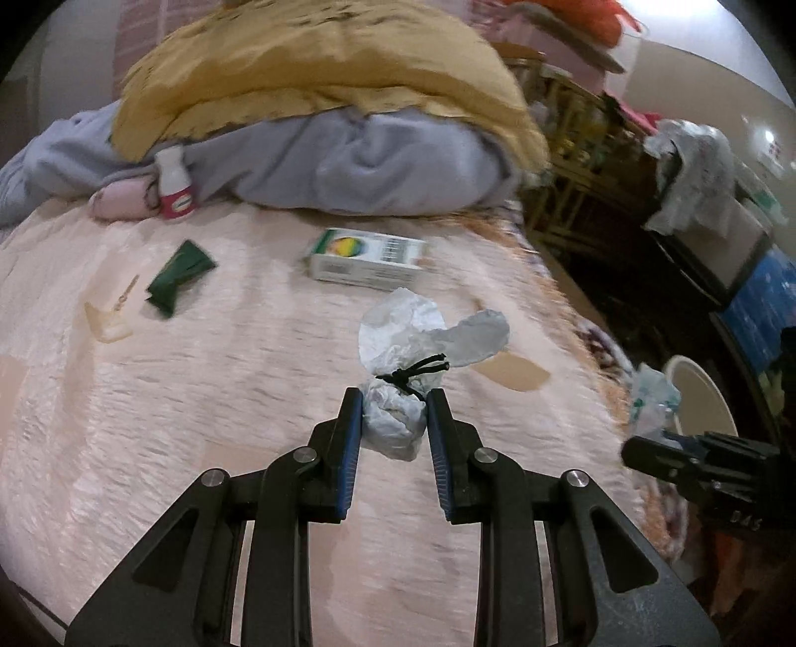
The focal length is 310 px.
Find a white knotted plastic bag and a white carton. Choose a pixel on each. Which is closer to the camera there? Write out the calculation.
White knotted plastic bag: pixel (398, 423), depth: about 11.3 cm
White carton: pixel (368, 259), depth: about 27.9 cm
Comparison: 11.3 < 27.9
Answer: white knotted plastic bag
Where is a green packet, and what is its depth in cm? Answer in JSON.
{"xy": [179, 279], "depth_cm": 24.1}
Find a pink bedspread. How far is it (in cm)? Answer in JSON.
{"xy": [199, 398], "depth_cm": 18.8}
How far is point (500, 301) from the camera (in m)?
0.294
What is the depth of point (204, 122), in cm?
28.3
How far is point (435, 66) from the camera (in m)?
0.274
